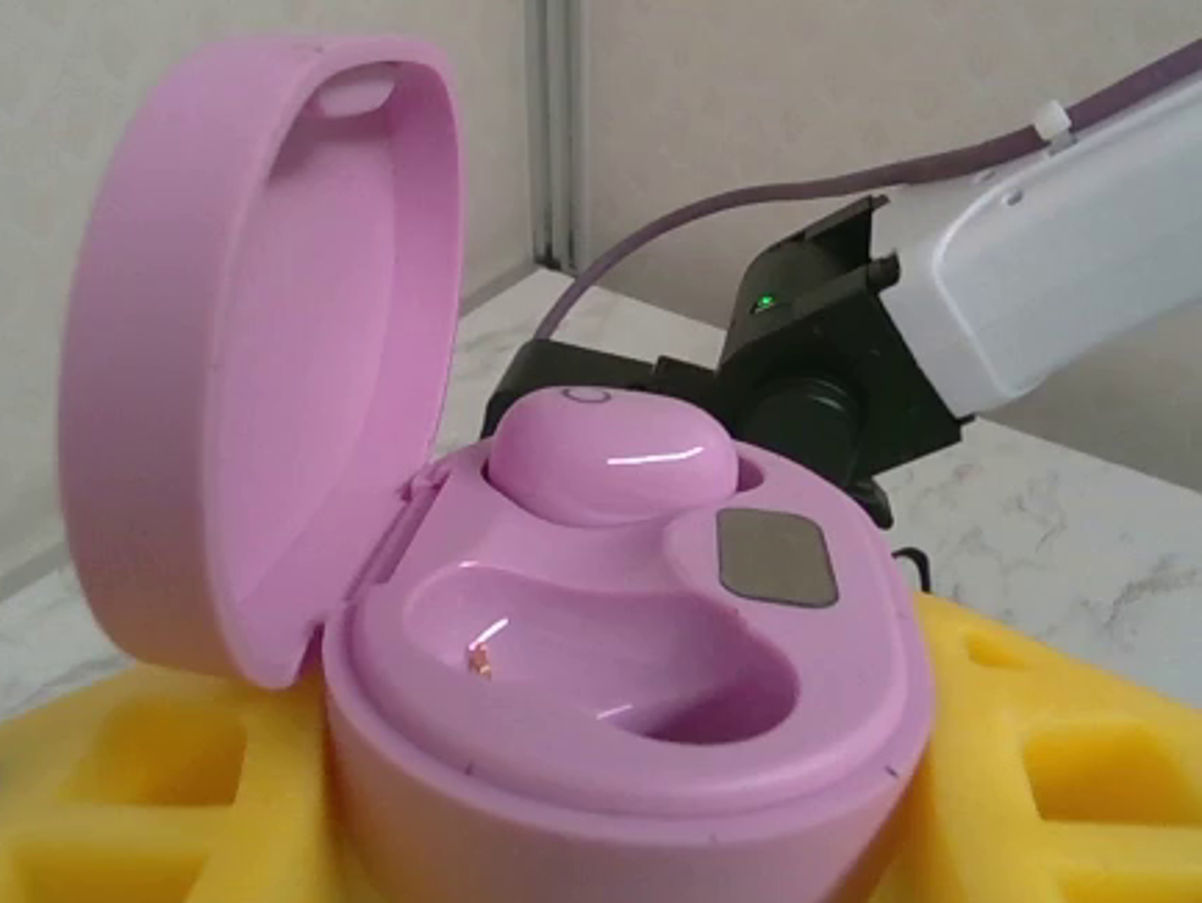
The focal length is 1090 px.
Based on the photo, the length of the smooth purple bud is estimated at 0.021 metres.
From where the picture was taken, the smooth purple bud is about 0.086 metres away.
